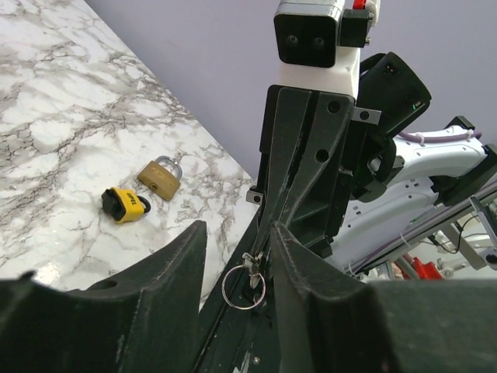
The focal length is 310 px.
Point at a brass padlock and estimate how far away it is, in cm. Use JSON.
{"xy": [161, 182], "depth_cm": 51.3}
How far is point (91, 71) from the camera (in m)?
0.592
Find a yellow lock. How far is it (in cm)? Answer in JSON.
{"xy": [126, 206], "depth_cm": 41.2}
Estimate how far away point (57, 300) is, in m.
0.041
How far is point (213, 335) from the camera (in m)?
0.424
